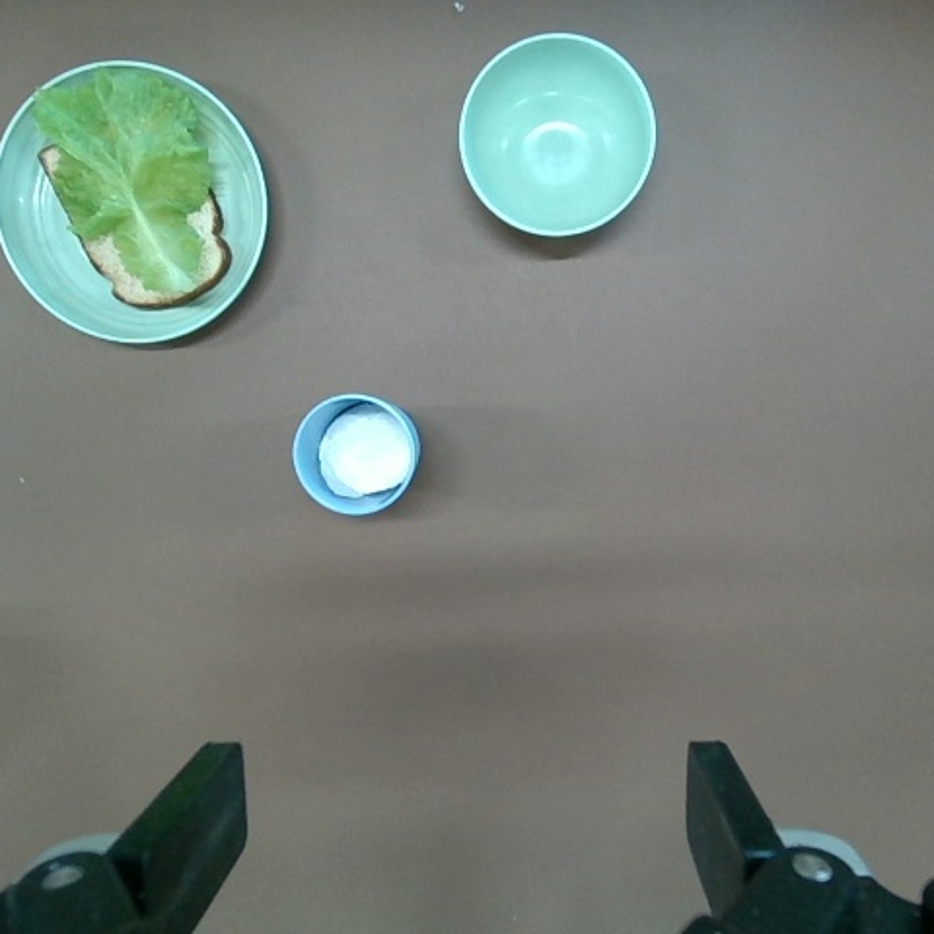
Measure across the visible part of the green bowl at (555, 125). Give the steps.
Actual size ≈ 13.7 cm
Opposite edges: (460, 135), (654, 135)
Size in pixels = 654 - 460 = 194 px
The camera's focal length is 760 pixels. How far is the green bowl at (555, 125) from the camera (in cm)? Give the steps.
Depth = focal length × actual size / size in pixels = 760 × 13.7 / 194 = 53.7 cm
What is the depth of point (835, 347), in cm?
58.3
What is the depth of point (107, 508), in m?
0.595
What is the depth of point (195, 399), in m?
0.586
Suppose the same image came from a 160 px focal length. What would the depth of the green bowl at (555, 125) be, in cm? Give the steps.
Depth = focal length × actual size / size in pixels = 160 × 13.7 / 194 = 11.3 cm
